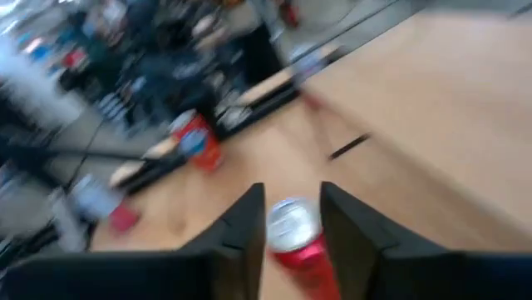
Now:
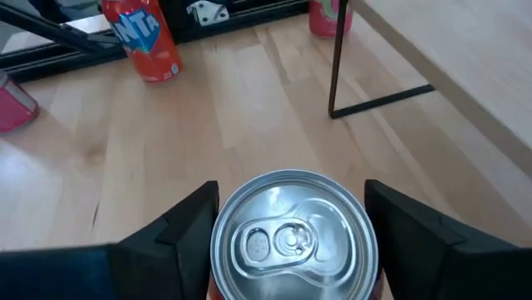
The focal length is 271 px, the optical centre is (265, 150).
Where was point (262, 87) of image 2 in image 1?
[280, 153]
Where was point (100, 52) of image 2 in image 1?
[170, 165]
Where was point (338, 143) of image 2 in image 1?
[339, 174]
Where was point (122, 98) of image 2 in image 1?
[190, 189]
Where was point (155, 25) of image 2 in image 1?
[203, 136]
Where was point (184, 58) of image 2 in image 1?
[225, 151]
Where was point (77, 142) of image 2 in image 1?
[168, 225]
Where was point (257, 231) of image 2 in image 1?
moved
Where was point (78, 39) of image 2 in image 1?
[157, 160]
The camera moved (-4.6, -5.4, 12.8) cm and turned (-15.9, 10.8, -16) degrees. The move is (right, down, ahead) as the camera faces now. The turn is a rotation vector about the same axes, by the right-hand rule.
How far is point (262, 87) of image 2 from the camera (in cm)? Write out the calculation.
Same point in image 1: (280, 153)
Lens distortion: small
Corrected for the turn = (280, 153) rotated by (15.9, -10.8, 16) degrees = (238, 73)
Parallax in x = 238 - 262 = -24 px
Pixels from centre = 238 - 265 = -27 px
Depth = (focal length * move right - pixels from centre * move ahead) / parallax = (271 * (-4.6) - (-27) * 12.8) / (-24) = (-1246.6 - (-345.6)) / (-24) = -901 / (-24) = 37.5 cm
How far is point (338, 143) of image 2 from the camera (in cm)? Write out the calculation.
Same point in image 1: (339, 174)
Lens distortion: small
Corrected for the turn = (339, 174) rotated by (15.9, -10.8, 16) degrees = (288, 111)
Parallax in x = 288 - 338 = -50 px
Pixels from centre = 288 - 265 = 23 px
Depth = (focal length * move right - pixels from centre * move ahead) / parallax = (271 * (-4.6) - 23 * 12.8) / (-50) = (-1246.6 - 294.4) / (-50) = -1541 / (-50) = 30.8 cm
